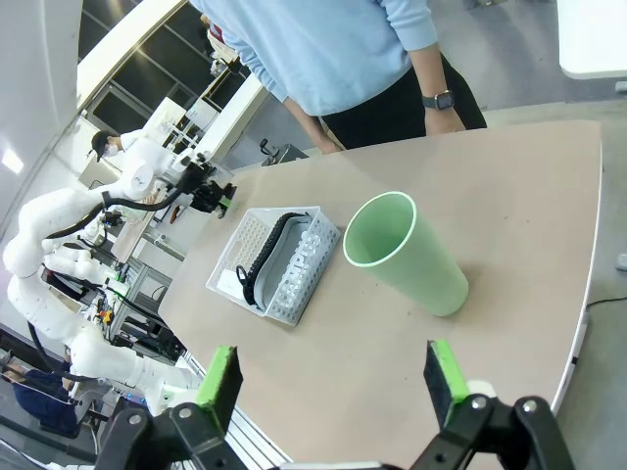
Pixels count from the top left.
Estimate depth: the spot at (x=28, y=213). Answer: 0.687 m.
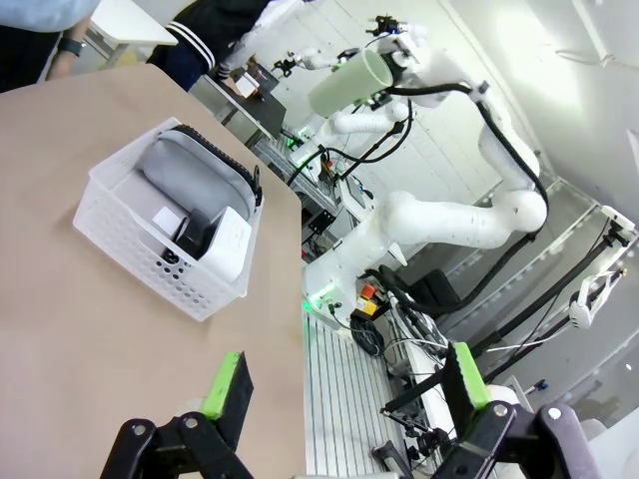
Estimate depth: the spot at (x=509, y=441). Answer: 0.093 m.
